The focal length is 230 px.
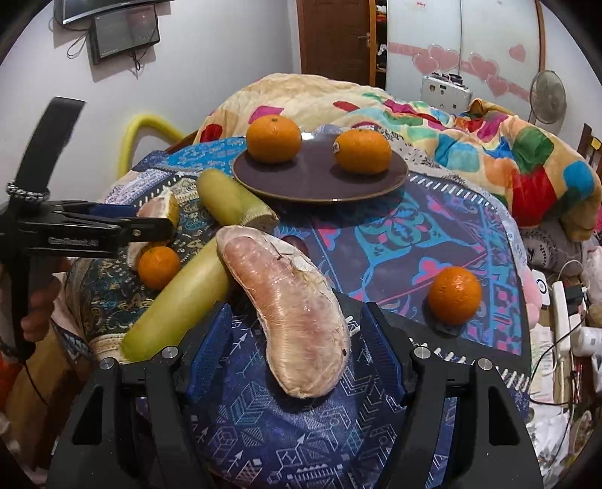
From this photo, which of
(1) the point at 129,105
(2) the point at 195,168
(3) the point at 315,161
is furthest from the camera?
(1) the point at 129,105

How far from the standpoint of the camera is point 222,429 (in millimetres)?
85

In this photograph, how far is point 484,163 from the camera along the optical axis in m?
0.37

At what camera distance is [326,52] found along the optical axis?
6.064 ft

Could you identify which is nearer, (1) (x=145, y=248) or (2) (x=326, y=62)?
(1) (x=145, y=248)

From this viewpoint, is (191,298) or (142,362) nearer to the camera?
(142,362)

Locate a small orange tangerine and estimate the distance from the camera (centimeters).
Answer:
(454,295), 10.8 centimeters

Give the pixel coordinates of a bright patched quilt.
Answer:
[489, 151]

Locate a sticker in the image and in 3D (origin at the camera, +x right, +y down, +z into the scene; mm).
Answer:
(336, 147), at (43, -105, 221)

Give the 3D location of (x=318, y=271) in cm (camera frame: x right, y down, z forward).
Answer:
(1.3, 1.2, 12.7)

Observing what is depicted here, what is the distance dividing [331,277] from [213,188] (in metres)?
0.12

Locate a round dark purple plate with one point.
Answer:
[320,181]

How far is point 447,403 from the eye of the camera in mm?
85

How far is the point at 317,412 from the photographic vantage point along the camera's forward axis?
3.64 inches

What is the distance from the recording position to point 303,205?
0.21 metres

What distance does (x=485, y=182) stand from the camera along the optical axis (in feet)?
1.15

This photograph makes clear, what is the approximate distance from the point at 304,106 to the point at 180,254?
0.54m

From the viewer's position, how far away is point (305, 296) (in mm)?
115

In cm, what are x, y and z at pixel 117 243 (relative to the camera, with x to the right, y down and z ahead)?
(-10.4, -0.4, 10.9)

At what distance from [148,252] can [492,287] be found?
26.0cm

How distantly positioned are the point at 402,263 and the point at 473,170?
0.41m
